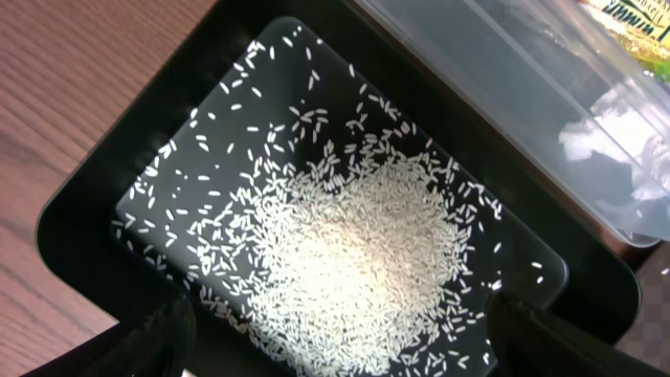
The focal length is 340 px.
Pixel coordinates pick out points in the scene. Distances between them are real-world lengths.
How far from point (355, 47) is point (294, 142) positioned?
0.062 m

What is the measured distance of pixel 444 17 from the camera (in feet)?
0.606

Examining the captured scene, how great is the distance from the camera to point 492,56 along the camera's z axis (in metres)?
0.187

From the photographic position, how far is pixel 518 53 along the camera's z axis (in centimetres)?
18.7

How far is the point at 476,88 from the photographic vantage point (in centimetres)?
18.9

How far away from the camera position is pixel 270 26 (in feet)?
0.628

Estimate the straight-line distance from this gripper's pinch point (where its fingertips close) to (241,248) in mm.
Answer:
119

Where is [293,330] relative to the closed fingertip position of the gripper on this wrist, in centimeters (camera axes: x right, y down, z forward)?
(-2.6, 5.2, 11.1)

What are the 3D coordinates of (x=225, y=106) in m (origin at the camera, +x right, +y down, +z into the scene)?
(-0.064, -0.047, 0.193)

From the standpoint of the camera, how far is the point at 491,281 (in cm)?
21.4

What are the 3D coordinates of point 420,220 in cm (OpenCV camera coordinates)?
(5.0, 1.9, 20.6)

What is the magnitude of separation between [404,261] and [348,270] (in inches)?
1.38

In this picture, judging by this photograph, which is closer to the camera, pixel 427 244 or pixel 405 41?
pixel 405 41

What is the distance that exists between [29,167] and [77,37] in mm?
78

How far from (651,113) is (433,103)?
12.6 centimetres

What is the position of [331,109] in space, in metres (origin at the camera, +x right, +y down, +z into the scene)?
(-0.004, -0.046, 0.198)

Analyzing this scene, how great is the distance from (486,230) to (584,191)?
0.193 ft

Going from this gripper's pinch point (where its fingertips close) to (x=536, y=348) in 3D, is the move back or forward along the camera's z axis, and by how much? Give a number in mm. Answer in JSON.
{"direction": "back", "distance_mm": 26}

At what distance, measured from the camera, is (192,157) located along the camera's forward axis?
194 millimetres

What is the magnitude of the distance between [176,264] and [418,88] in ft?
0.554

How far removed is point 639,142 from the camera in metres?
0.191

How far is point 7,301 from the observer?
0.195 metres

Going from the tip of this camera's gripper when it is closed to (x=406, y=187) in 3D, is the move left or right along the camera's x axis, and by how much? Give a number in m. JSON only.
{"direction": "right", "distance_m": 0.042}
